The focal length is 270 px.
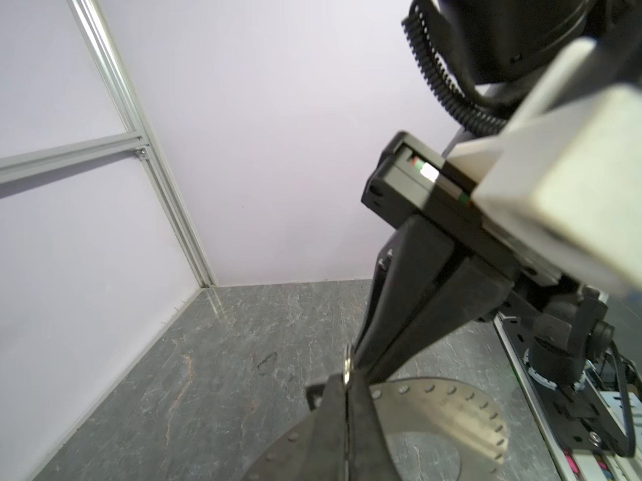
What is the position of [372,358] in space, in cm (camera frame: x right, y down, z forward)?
(2.3, 4.7, 11.4)

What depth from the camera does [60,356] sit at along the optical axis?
50.7cm

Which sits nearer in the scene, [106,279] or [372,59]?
[372,59]

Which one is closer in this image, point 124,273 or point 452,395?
point 452,395

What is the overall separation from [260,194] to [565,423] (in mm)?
669

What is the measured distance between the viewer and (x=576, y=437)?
0.302 metres

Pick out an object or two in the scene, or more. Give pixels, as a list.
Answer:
- split ring (348, 365)

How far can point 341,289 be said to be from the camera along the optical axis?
25.56 inches

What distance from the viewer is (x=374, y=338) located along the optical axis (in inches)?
4.46

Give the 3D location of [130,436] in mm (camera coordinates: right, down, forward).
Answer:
(-298, 288, 451)

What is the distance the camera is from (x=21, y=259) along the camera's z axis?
0.472 meters

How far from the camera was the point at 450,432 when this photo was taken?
10.9 cm

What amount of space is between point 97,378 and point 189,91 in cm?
57.6

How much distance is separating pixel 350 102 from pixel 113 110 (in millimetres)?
520

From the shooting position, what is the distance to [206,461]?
0.390m

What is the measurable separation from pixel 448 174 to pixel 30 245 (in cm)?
64.8

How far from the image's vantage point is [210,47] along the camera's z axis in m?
0.569

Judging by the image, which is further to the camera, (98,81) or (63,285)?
(98,81)
